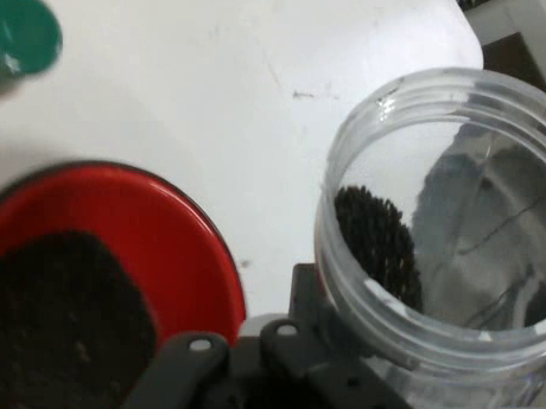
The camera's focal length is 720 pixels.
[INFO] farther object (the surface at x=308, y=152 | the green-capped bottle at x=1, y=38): surface at x=308, y=152
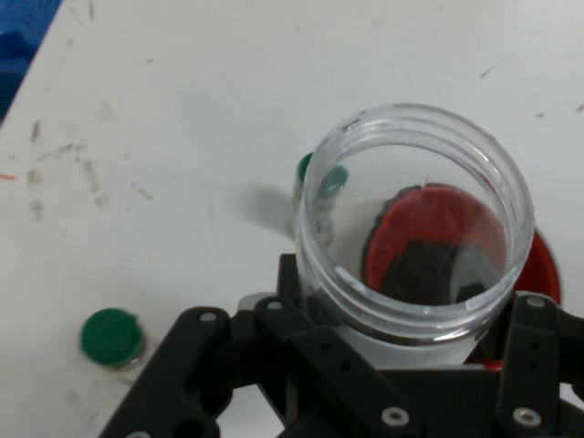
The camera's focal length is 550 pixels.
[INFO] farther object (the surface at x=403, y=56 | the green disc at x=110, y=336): surface at x=403, y=56
